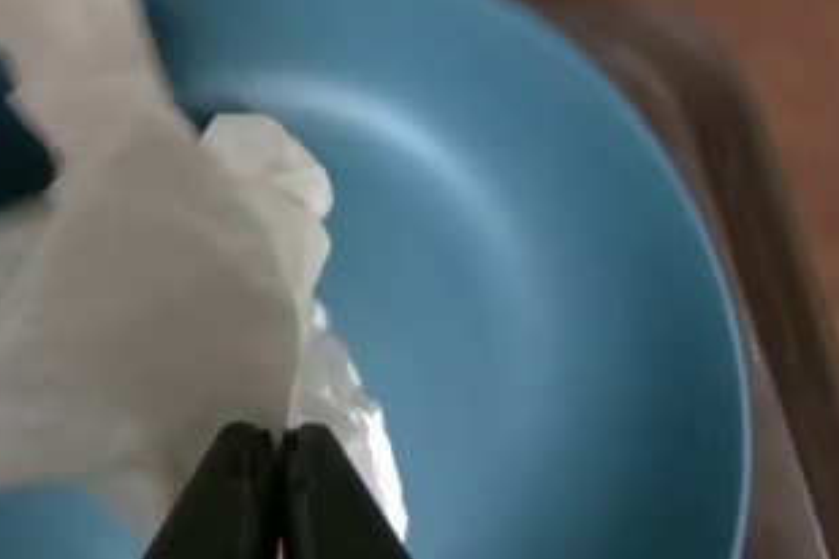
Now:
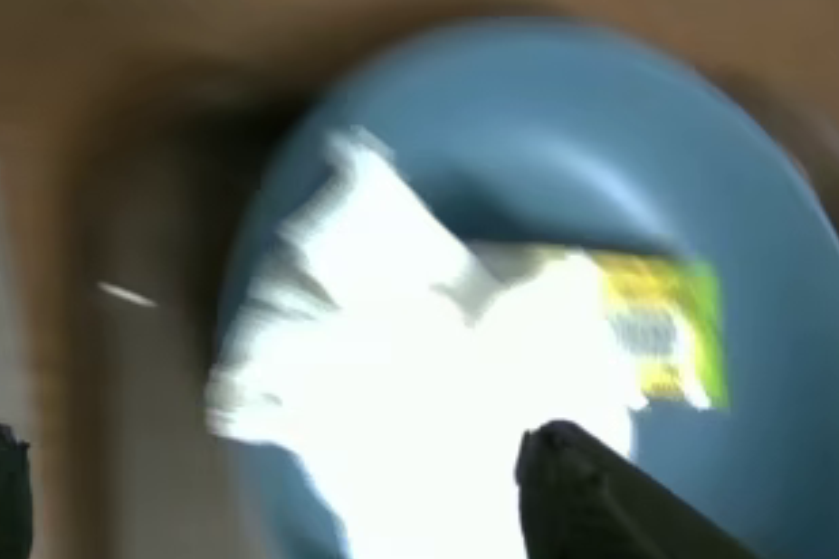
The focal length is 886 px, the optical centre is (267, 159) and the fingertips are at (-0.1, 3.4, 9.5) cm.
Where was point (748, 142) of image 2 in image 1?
[537, 47]
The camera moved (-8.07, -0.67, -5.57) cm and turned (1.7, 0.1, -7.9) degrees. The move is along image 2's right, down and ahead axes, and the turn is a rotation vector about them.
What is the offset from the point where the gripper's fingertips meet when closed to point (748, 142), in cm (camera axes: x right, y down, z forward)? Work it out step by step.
Same point in image 1: (537, 47)
Lens distortion: small
Without the rotation = (537, 47) rotated by (-1.7, -0.1, 7.9) degrees = (546, 111)
Disparity in x = 546 − 748 = -202 px
Pixels from centre = 546 − 267 = 279 px
Depth = (focal length × move right − pixels from centre × move ahead) / disparity = (886 × (-8.07) − 279 × (-5.57)) / (-202) = (-7150.02 − (-1554.03)) / (-202) = -5595.99 / (-202) = 27.7 cm
Right of the camera ≈ 15.2 cm
Down from the camera ≈ -0.5 cm
From the fingertips = (right, down, depth) − fingertips = (15.2, -0.5, 27.7) − (-0.1, 3.4, 9.5) = (15.3, -3.9, 18.2) cm
If I closed now, would that point be between the fingertips? no
